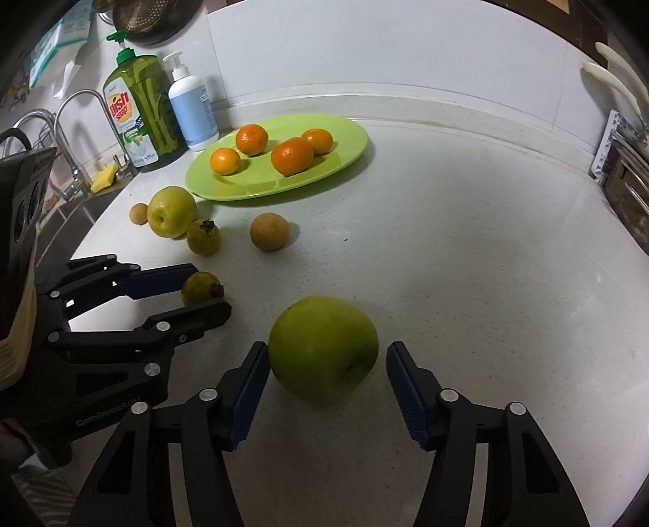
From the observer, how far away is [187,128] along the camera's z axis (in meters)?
0.300

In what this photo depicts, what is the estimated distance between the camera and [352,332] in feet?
0.300

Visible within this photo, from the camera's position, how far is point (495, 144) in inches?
11.16

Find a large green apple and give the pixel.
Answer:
(323, 349)

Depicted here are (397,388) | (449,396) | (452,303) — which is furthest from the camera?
(452,303)

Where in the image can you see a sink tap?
(65, 150)

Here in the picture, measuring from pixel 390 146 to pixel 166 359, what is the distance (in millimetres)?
307

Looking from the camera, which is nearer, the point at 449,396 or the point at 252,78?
the point at 449,396

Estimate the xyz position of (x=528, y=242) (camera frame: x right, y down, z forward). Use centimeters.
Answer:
(18.0, -3.2, 16.9)

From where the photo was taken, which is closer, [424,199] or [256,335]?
[256,335]

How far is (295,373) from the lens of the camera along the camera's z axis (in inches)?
3.48

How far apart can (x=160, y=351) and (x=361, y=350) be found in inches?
3.46

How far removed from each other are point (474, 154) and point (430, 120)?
106mm

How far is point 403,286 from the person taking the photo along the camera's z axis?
0.157 metres

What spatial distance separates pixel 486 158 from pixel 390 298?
0.263m

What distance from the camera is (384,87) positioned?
0.970 ft

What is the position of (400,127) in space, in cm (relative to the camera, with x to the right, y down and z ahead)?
(10.9, -22.7, 31.2)

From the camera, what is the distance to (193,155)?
1.104ft

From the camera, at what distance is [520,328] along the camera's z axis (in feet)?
0.420

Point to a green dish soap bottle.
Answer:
(140, 110)
